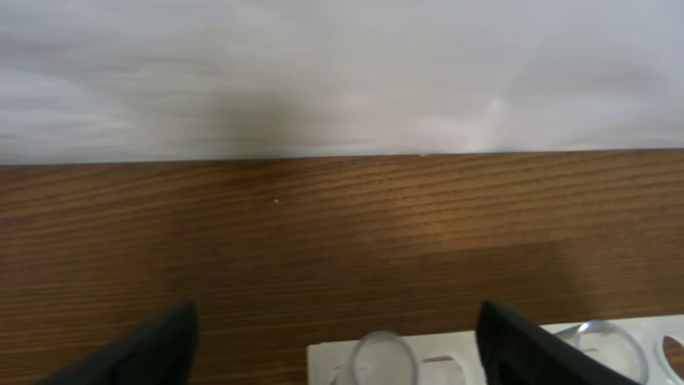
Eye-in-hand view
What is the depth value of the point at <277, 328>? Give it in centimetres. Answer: 20.7cm.
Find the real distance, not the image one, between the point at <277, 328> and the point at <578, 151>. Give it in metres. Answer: 0.283m.
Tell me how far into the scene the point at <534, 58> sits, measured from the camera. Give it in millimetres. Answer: 205mm.
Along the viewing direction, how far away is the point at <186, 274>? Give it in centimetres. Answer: 22.1cm.
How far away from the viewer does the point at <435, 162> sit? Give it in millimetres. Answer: 275mm.
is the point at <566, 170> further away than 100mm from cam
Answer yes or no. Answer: Yes.
